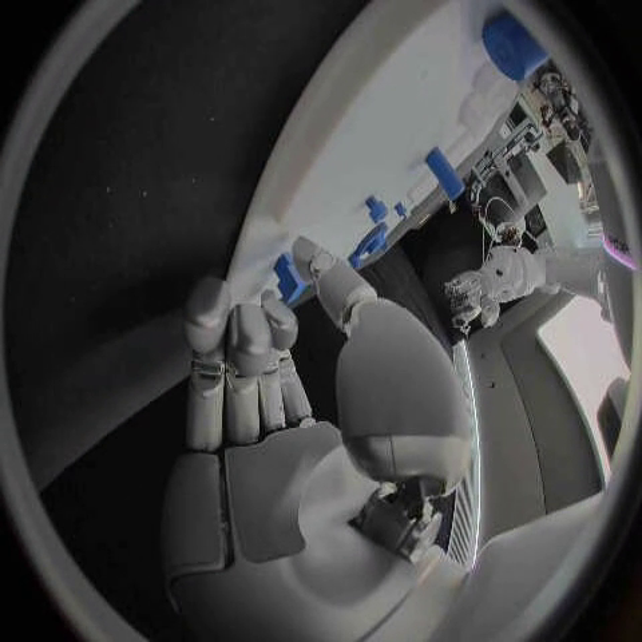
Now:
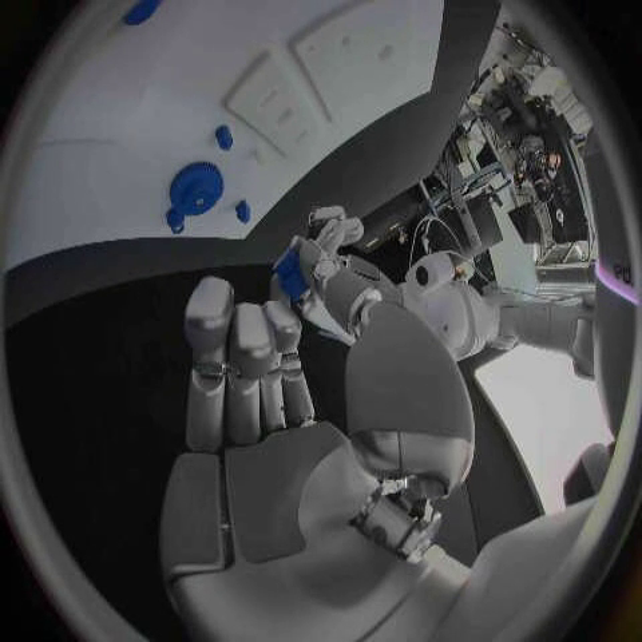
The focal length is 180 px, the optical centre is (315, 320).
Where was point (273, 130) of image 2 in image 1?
[419, 198]
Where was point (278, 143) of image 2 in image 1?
[416, 202]
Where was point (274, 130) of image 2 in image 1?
[419, 197]
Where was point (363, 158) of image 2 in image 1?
hidden
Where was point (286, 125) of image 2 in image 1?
[425, 193]
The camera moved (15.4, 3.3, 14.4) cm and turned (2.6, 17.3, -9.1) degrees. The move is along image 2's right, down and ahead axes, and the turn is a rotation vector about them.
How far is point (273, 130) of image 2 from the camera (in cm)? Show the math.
Same point in image 1: (419, 198)
Lens distortion: too large to triangulate
Depth ≈ 14.4 cm
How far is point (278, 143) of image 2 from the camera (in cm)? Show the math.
Same point in image 1: (416, 202)
Lens distortion: too large to triangulate
Depth ≈ 16.5 cm
